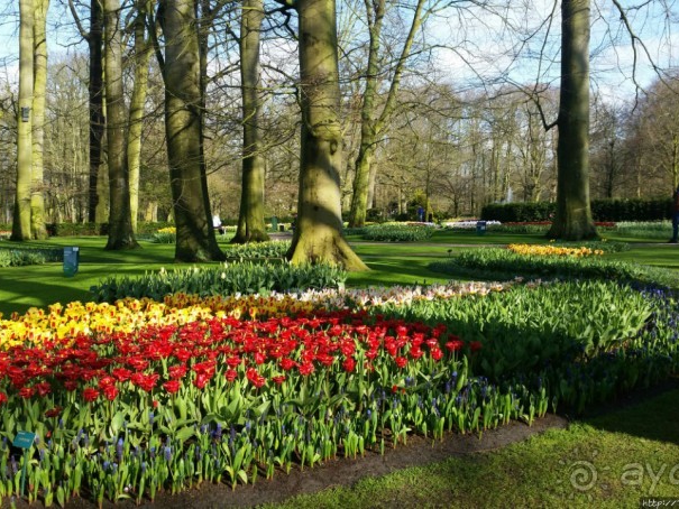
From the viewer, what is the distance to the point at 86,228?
91.6 ft

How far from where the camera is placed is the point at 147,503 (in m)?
2.91

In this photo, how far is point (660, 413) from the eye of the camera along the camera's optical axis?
4229 millimetres

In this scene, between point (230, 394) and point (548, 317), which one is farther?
point (548, 317)

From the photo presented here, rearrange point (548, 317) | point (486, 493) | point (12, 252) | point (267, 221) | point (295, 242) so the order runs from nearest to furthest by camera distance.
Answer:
point (486, 493) → point (548, 317) → point (295, 242) → point (12, 252) → point (267, 221)

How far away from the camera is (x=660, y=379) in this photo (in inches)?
193

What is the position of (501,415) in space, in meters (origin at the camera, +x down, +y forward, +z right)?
(0.99, 3.86, 0.99)

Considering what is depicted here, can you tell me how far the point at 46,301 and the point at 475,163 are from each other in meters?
63.8

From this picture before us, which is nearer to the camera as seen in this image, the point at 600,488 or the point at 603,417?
the point at 600,488

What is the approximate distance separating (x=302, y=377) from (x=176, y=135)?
916cm

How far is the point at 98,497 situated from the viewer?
2.88 meters

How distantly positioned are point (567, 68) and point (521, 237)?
20.1 ft

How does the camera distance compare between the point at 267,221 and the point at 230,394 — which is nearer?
the point at 230,394

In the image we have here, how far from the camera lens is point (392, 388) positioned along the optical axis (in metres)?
3.89

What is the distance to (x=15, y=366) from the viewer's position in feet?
13.1

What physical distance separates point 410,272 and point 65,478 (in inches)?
340

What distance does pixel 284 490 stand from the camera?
10.1 ft

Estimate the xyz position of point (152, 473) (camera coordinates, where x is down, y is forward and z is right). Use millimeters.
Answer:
(1033, 2896, -883)

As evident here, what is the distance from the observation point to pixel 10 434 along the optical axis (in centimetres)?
308

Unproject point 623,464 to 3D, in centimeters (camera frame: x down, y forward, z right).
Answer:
(114, 341, 153)

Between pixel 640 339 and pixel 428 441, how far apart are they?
2.55m

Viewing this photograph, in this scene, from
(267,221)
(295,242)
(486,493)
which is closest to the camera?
(486,493)

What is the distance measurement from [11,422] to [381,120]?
872 inches
